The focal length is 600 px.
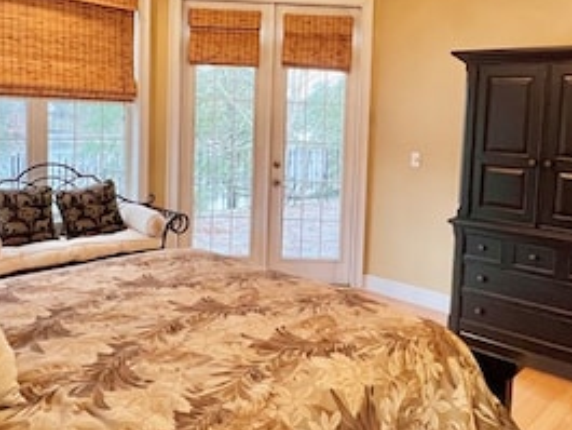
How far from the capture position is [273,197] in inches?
188

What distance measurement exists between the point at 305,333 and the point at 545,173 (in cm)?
199

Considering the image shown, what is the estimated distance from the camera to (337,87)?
4.65 metres

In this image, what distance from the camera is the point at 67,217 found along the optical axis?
3847 millimetres

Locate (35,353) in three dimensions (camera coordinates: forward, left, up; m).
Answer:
(1.75, 0.68, -0.37)

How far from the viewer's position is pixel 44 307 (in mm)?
2126

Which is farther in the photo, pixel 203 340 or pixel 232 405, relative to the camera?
pixel 203 340

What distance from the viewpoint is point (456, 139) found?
418 cm

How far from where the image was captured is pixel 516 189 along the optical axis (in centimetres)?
332

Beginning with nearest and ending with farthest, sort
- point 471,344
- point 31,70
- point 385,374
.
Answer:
1. point 385,374
2. point 471,344
3. point 31,70

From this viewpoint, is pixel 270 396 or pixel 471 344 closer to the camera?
pixel 270 396

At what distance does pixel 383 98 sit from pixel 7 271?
2.84m

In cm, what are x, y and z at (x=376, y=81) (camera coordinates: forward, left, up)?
(458, -73, 107)

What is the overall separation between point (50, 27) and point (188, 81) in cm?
104

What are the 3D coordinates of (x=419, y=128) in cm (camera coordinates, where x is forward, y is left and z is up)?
(439, -102, 67)

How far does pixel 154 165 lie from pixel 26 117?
961 millimetres

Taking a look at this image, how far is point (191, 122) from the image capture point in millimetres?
4656

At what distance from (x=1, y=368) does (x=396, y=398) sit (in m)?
0.97

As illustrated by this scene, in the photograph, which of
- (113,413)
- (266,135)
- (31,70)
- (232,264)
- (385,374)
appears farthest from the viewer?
(266,135)

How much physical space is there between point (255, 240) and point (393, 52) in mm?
1835

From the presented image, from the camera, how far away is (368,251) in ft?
15.9

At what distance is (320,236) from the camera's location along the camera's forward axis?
15.9 feet

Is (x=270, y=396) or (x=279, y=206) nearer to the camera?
(x=270, y=396)
